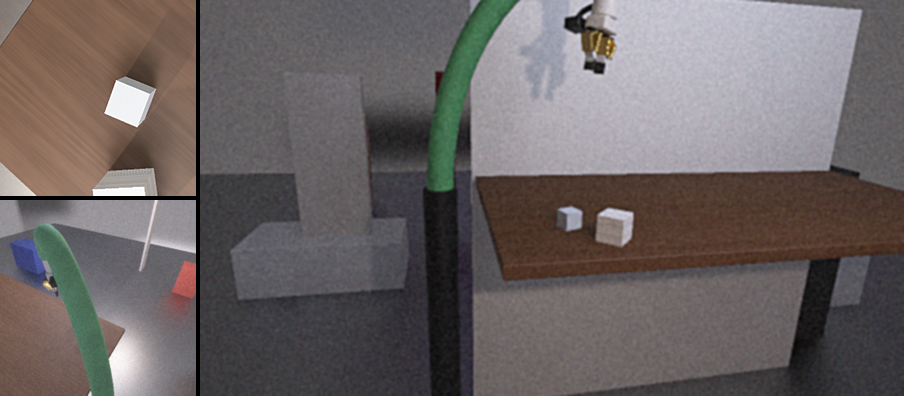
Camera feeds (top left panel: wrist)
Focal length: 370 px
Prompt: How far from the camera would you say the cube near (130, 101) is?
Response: ~15.4 in.

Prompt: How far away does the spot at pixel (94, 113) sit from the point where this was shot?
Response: ~17.6 in.

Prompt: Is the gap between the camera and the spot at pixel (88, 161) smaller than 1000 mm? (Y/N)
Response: Y.

